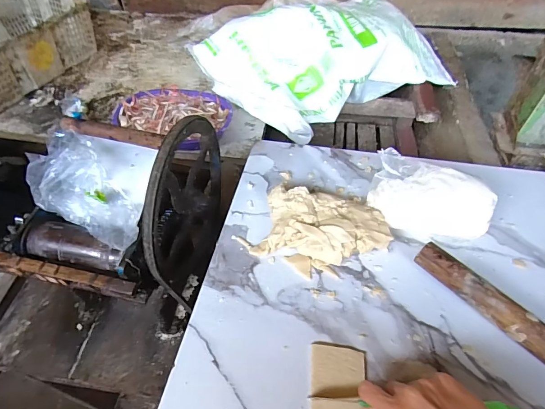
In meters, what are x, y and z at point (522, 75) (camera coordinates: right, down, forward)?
(0.629, -0.323, 0.910)

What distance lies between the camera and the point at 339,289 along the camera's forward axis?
464 mm

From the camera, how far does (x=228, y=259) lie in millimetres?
496

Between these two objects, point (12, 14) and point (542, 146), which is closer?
point (542, 146)

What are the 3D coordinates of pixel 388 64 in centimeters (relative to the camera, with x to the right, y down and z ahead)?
(31.7, -38.1, 98.2)

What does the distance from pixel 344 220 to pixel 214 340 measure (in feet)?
0.733

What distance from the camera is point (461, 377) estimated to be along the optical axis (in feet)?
1.291

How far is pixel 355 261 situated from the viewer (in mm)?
492

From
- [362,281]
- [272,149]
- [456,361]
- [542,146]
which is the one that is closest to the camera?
[456,361]

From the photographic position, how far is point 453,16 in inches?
56.67

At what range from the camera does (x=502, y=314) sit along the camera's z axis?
407 millimetres

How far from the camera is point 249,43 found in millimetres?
999

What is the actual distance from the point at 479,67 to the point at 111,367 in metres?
1.645

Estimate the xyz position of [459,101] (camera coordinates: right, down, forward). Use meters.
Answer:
(0.556, -0.307, 1.073)

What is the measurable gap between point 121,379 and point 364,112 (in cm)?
97.0

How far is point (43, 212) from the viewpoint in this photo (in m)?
0.528

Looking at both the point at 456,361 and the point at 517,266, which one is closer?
the point at 456,361

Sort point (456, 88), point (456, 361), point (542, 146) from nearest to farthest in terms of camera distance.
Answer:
point (456, 361) < point (542, 146) < point (456, 88)

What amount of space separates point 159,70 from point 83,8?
0.954 ft

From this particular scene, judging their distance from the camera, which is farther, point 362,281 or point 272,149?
point 272,149

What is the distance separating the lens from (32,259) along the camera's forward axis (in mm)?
497

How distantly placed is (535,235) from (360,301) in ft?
0.917

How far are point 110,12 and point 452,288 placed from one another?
5.239ft
